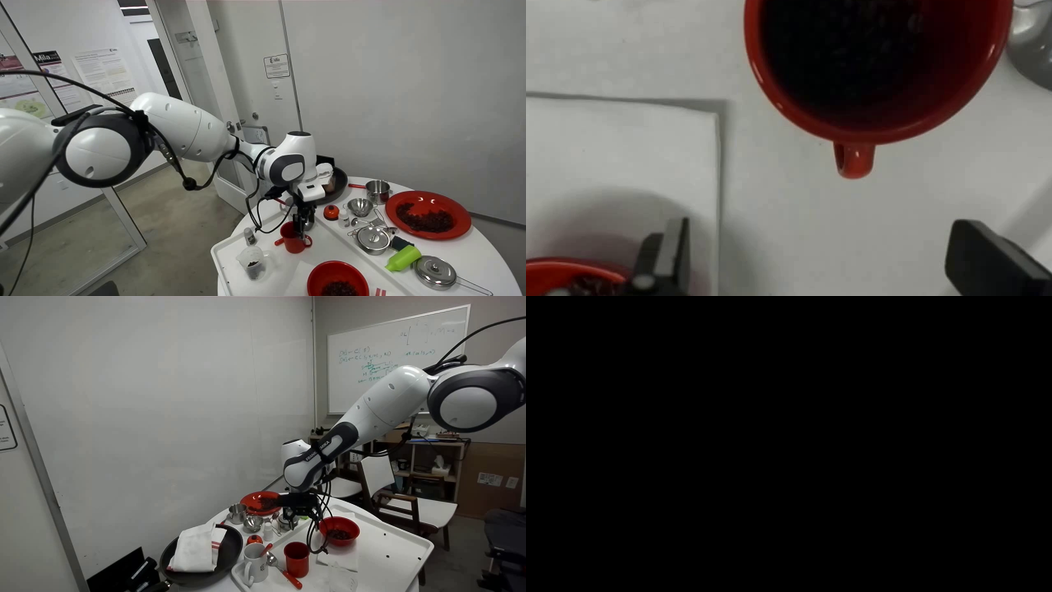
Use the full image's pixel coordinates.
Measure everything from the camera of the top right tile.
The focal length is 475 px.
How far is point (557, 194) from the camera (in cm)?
29.0
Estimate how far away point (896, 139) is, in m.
0.178
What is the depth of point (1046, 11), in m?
0.222
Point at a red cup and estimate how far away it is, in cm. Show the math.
Location: (960, 73)
Edges: (750, 63), (996, 63)
Apparent span = 996 - 750 = 246 px
Real span ≈ 8.8 cm
Depth = focal length * real span / apparent span = 475 * 8.8 / 246 = 17.0 cm
